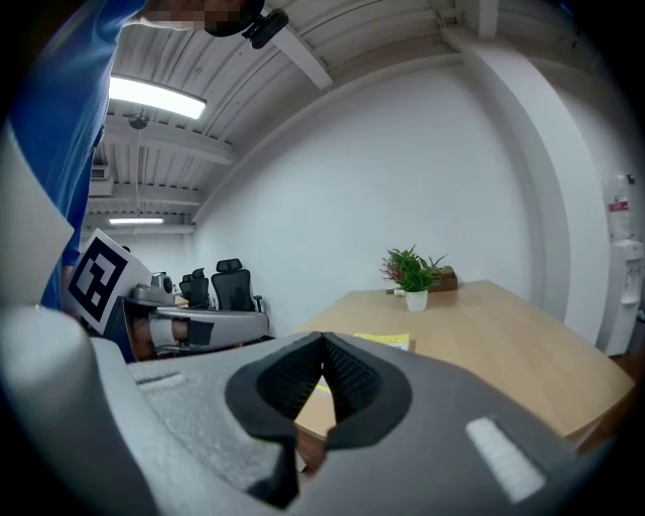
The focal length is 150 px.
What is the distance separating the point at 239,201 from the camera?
2015 millimetres

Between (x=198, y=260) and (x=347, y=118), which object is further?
(x=198, y=260)

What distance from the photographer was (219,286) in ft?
5.64

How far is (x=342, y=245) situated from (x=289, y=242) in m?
0.58

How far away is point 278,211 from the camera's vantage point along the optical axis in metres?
1.59

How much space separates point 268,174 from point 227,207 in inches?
44.16

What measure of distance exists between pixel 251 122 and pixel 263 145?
478 millimetres

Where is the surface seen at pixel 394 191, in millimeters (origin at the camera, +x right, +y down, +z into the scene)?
(506, -467, 988)

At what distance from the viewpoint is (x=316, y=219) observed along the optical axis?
1342 millimetres

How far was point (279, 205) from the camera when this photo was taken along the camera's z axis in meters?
1.58

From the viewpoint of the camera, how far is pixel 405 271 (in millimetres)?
607

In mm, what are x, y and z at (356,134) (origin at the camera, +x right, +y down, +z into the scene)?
(274, -1052, 1081)

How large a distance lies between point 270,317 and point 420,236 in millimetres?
1855

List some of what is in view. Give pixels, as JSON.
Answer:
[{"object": "book", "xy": [384, 342]}]

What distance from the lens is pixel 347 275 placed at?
1.23m

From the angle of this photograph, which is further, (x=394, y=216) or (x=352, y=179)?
(x=352, y=179)

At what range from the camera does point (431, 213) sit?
2.862ft

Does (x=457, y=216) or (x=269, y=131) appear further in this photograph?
(x=269, y=131)
